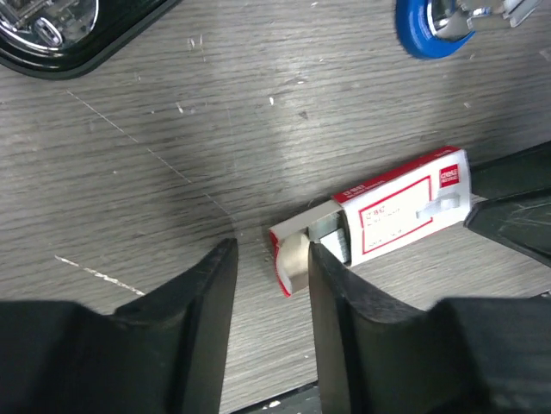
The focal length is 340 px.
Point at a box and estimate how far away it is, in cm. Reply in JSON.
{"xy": [422, 197], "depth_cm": 16.0}
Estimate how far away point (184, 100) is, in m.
0.120
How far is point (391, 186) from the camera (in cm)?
15.2
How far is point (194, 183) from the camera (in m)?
0.134
